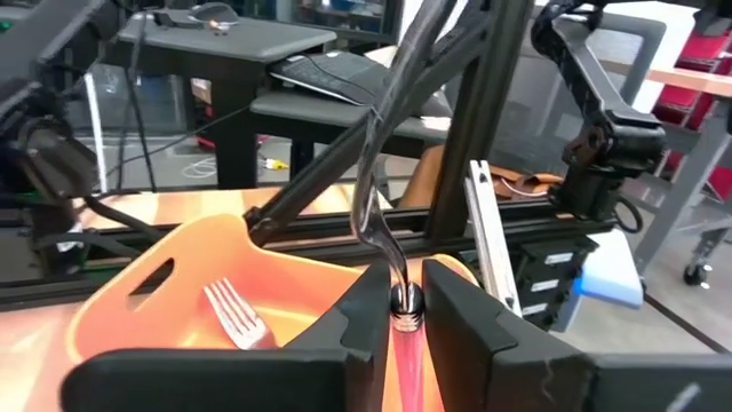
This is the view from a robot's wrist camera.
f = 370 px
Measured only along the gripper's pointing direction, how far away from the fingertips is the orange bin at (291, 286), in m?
0.157 m
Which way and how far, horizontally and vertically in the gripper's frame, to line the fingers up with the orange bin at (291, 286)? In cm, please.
left 7.2 cm / down 10.1 cm
